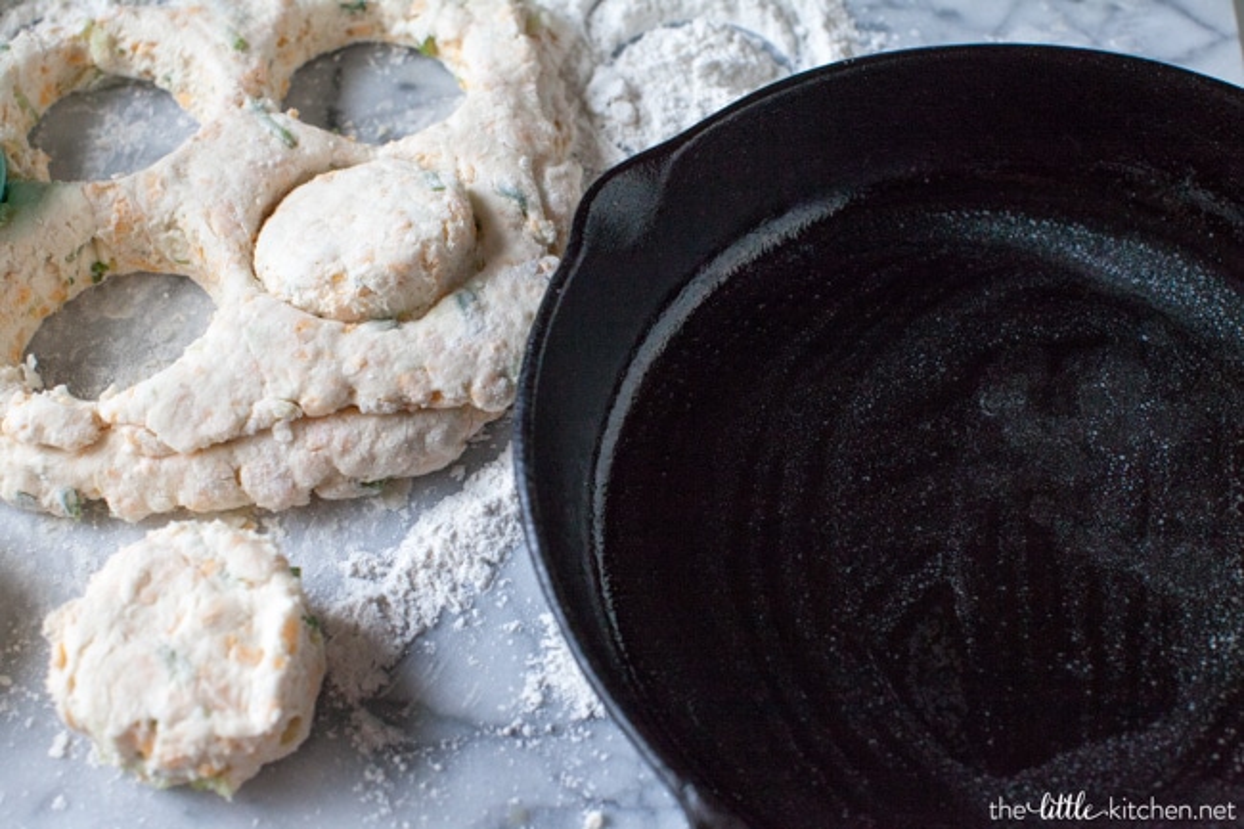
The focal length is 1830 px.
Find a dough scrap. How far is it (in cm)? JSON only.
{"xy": [190, 657], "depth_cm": 45.0}
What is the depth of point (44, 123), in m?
0.57
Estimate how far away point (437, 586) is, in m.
0.49
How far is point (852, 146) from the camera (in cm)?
53.9
